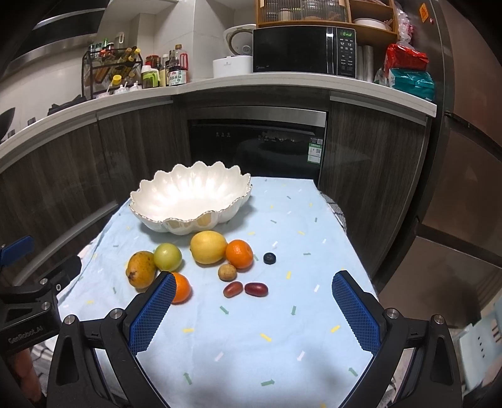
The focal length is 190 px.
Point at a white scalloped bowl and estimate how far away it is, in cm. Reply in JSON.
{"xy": [185, 200], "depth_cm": 47.4}
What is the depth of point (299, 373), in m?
0.159
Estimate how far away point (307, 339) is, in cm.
19.5
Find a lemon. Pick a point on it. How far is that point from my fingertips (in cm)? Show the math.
Where the fingertips would meet: at (255, 269), depth ≈ 12.9 cm
Lemon: at (208, 245), depth ≈ 28.6 cm
Forward = object depth − fingertip depth = 28.6 − 12.9 = 15.7 cm
Right of the fingertips ≈ -7.0 cm
Down from the fingertips ≈ 0.9 cm
Total distance = √(forward² + right² + down²) = √(15.7² + (-7.0)² + 0.9²) = 17.2 cm
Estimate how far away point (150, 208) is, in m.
0.412
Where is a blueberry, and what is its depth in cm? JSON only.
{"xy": [269, 258], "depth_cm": 30.6}
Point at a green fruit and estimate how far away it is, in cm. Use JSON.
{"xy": [168, 257], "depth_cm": 27.1}
